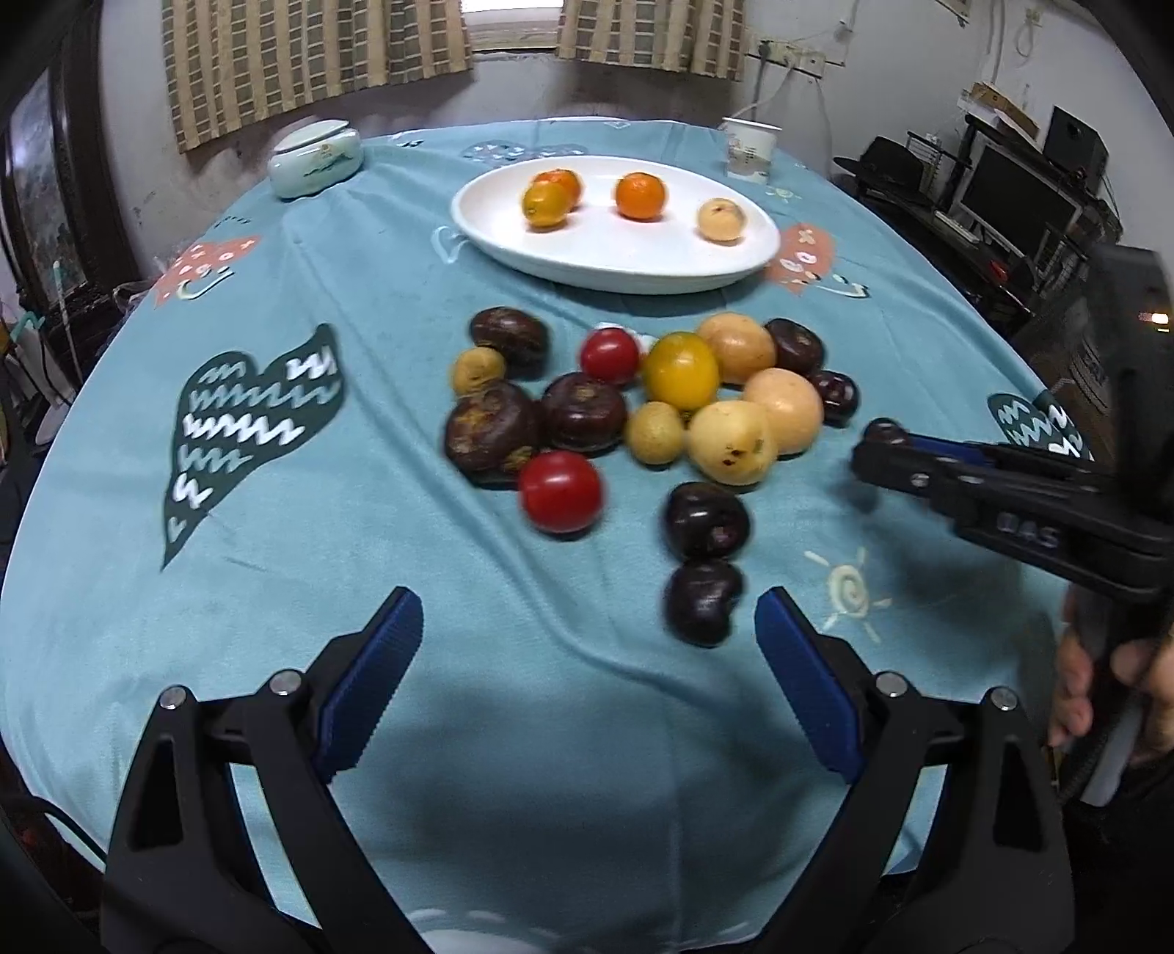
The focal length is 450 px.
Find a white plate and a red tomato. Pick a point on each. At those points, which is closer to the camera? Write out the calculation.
White plate: at (601, 249), depth ≈ 30.7 cm
Red tomato: at (560, 488), depth ≈ 16.3 cm
Comparison: 16.3 < 30.7
Closer: red tomato
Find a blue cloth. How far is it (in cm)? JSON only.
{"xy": [569, 776], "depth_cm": 11.9}
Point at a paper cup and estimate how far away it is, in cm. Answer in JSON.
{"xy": [748, 140], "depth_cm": 41.2}
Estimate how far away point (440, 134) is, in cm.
53.1
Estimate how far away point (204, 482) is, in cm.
17.5
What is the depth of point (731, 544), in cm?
15.9
